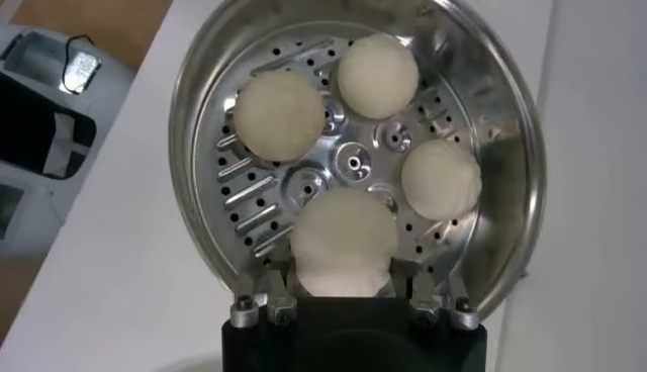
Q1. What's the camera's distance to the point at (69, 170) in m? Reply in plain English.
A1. From the lens, the point at (69, 170) is about 0.797 metres away.

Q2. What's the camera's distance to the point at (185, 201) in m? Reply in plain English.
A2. From the lens, the point at (185, 201) is about 0.219 metres away.

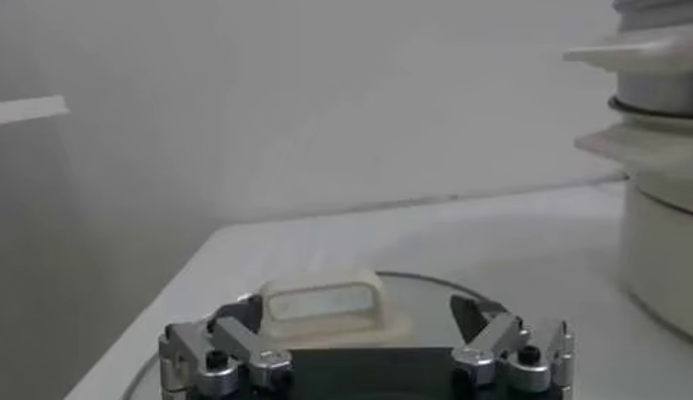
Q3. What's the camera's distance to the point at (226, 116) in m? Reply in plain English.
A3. From the lens, the point at (226, 116) is about 0.657 metres away.

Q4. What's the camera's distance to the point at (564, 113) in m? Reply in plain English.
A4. From the lens, the point at (564, 113) is about 0.635 metres away.

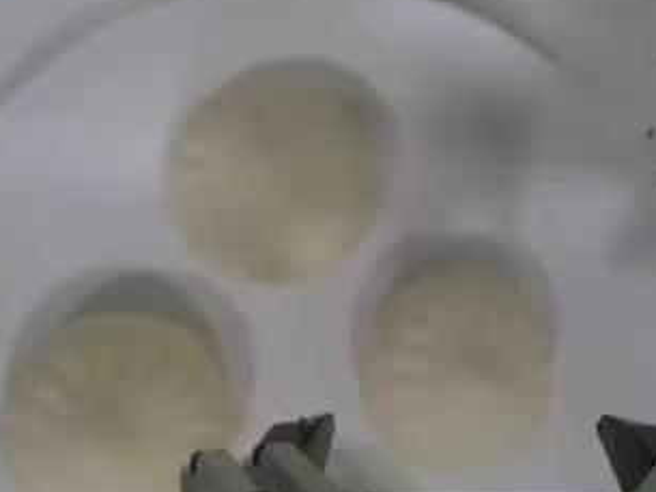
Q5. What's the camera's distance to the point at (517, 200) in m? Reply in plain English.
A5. From the lens, the point at (517, 200) is about 0.295 metres away.

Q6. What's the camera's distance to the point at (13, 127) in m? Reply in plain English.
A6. From the lens, the point at (13, 127) is about 0.275 metres away.

